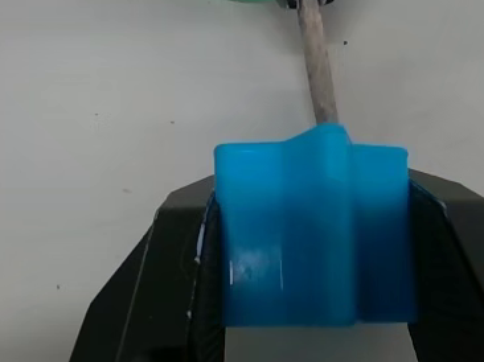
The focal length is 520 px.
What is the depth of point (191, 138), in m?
0.106
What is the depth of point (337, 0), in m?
0.114
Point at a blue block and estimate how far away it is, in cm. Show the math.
Location: (314, 204)
Edges: (308, 130), (320, 326)
Size in pixels = √((320 - 308)² + (326 - 130)²) = 196 px
Actual size ≈ 2.9 cm
Distance = focal length · actual size / size in pixels = 520 · 2.9 / 196 = 7.7 cm
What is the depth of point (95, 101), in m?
0.109
